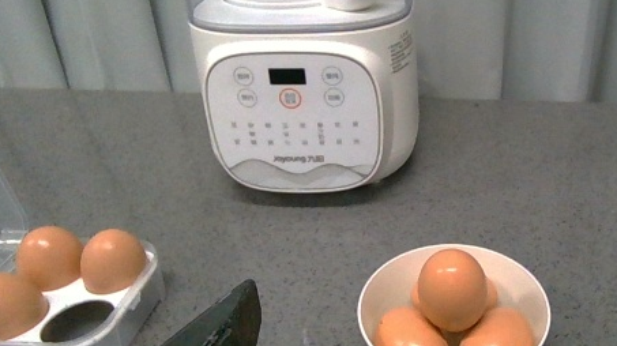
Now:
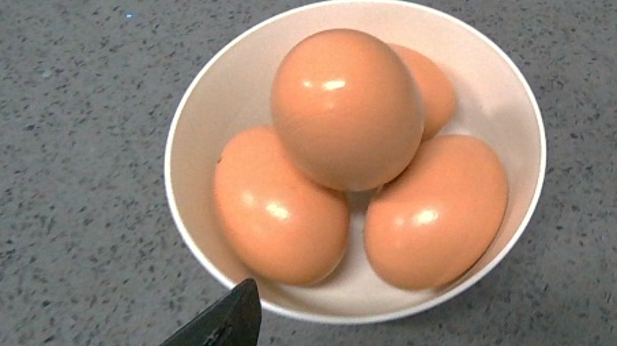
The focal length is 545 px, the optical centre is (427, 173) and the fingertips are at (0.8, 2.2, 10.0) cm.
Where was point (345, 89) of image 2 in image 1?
[457, 272]
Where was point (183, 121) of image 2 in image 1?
[363, 302]
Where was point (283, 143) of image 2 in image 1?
[419, 307]
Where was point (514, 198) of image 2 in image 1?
[535, 335]
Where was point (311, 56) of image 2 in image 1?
[439, 259]
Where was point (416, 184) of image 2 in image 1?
[484, 327]
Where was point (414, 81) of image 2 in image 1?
[484, 275]
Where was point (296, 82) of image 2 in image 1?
[433, 270]
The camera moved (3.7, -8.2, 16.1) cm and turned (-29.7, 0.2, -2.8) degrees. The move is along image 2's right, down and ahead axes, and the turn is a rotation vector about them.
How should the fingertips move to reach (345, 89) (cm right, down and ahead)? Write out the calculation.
Same point in image 1: (457, 272)
Lens distortion: small
Without the rotation = (457, 272) rotated by (29.7, -0.2, 2.8) degrees = (458, -17)
Shift in x = 458 - 345 = 113 px
Pixels from centre = 458 - 427 = 31 px
Depth = (focal length * move right - pixels from centre * move ahead) / shift = (545 * 3.7 - 31 * 16.1) / 113 = (2016.5 - 499.1) / 113 = 1517.4 / 113 = 13.4 cm
Right of the camera = (x - centre x) * depth / focal length = (345 - 427) * 13.4 / 545 = -2.0 cm
Down from the camera = (y - centre y) * depth / focal length = (89 - 173) * 13.4 / 545 = -2.1 cm
Offset = (right, down, depth) - fingertips = (-2.0, -2.1, 13.4) - (0.8, 2.2, 10.0) = (-2.8, -4.3, 3.4) cm
If I closed now, would that point be between the fingertips? no
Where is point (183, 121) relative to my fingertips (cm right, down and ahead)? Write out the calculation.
Same point in image 1: (363, 302)
Lens distortion: small
Without the rotation = (363, 302) rotated by (29.7, -0.2, 2.8) degrees = (361, 9)
Shift in x = 361 - 183 = 178 px
Pixels from centre = 361 - 427 = -66 px
Depth = (focal length * move right - pixels from centre * move ahead) / shift = (545 * 3.7 - (-66) * 16.1) / 178 = (2016.5 - (-1062.6)) / 178 = 3079.1 / 178 = 17.3 cm
Right of the camera = (x - centre x) * depth / focal length = (183 - 427) * 17.3 / 545 = -7.7 cm
Down from the camera = (y - centre y) * depth / focal length = (121 - 173) * 17.3 / 545 = -1.7 cm
Offset = (right, down, depth) - fingertips = (-7.7, -1.7, 17.3) - (0.8, 2.2, 10.0) = (-8.5, -3.9, 7.3) cm
If I closed now, would that point be between the fingertips? no
